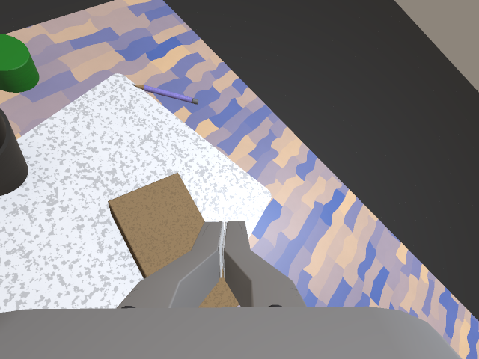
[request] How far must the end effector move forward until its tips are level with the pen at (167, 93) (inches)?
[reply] Roughly 11.9 in.
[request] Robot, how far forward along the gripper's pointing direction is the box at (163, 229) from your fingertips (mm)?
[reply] Something like 122 mm.
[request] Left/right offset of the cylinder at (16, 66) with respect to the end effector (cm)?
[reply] Should be 25.7 cm to the left.
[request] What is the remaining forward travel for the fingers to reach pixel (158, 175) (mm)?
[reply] It's 222 mm.
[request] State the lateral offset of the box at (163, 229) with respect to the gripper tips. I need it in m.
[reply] About 0.076 m to the left, I think.
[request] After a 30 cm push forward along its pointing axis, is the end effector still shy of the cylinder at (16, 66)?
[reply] No
